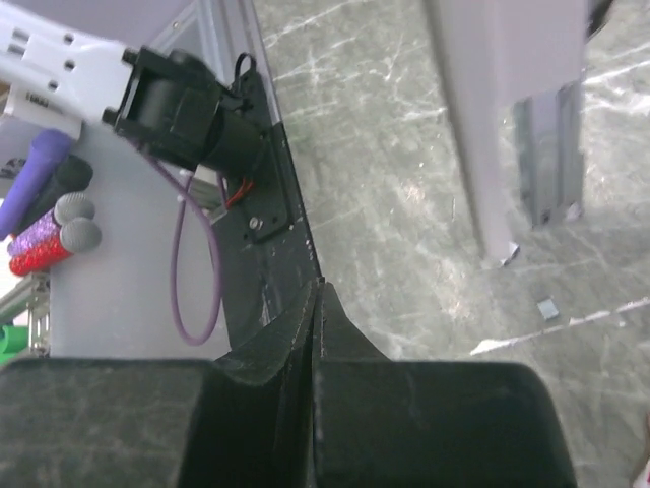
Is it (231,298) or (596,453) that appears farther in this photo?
(231,298)

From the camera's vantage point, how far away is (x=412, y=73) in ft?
1.131

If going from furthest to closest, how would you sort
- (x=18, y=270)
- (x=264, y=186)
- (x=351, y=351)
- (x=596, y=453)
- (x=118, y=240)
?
1. (x=18, y=270)
2. (x=118, y=240)
3. (x=264, y=186)
4. (x=596, y=453)
5. (x=351, y=351)

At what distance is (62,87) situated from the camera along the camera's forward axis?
27.7 cm

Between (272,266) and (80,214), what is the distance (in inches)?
14.31

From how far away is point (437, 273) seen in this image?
0.989 feet

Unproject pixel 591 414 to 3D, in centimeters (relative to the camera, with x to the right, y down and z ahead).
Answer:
(15.4, 10.2, 23.5)

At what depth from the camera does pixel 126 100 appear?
296 mm

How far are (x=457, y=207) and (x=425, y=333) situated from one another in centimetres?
9.8

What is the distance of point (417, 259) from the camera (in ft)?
1.023

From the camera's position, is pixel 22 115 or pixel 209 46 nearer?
pixel 209 46

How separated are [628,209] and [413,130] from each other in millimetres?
163

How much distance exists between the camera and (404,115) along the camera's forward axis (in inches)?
13.46

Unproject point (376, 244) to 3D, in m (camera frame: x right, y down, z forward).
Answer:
(0.037, 0.002, 0.334)

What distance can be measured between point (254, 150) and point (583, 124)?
28.0 cm

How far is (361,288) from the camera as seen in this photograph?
33.5cm

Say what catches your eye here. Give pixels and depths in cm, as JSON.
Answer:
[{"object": "staples", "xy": [546, 309], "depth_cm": 25.7}]

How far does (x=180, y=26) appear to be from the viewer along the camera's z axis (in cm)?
56.3
